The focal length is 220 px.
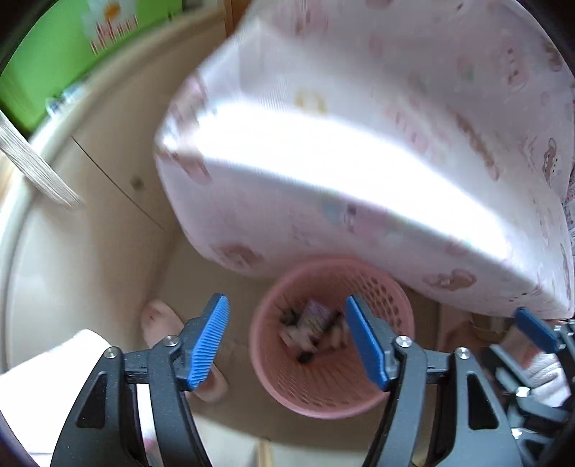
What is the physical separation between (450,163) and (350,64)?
13.1 cm

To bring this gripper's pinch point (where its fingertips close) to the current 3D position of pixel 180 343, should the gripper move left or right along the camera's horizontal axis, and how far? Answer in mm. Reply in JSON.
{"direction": "left", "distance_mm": 41}

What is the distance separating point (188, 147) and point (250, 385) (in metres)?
0.513

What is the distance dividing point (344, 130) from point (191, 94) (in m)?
0.108

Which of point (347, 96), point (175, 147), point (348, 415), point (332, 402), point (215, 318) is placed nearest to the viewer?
point (215, 318)

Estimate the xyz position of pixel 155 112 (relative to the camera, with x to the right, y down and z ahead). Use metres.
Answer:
(-0.232, -0.226, 0.292)

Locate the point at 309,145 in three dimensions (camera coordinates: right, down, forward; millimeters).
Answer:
(14, -56, 122)

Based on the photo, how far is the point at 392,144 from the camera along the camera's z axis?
12.8 cm

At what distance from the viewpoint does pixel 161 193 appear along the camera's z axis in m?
0.408

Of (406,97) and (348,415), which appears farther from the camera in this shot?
(348,415)

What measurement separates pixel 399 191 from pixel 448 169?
0.062m

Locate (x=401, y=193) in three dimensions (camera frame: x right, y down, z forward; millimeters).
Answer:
(67, -27, 113)

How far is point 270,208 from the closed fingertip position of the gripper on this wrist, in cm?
5.8

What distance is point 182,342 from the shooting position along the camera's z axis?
0.075 meters

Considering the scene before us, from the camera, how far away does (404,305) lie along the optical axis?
29.7 cm

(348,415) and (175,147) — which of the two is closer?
(175,147)

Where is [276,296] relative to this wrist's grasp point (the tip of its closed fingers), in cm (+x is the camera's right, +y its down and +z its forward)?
(-1.4, 4.5, 17.2)

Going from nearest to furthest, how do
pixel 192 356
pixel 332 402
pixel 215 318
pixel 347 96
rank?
1. pixel 192 356
2. pixel 215 318
3. pixel 347 96
4. pixel 332 402

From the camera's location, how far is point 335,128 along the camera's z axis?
0.423 ft

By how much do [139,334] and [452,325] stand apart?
82.9cm

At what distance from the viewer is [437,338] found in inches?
18.51

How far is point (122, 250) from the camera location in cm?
33.4

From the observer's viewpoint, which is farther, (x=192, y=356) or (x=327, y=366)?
(x=327, y=366)

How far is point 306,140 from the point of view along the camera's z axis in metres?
0.123

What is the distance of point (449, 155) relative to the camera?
0.131 meters

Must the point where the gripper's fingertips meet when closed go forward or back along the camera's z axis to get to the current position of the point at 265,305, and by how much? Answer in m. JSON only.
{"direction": "forward", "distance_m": 0.161}

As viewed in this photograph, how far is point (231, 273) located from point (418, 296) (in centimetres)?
49.7
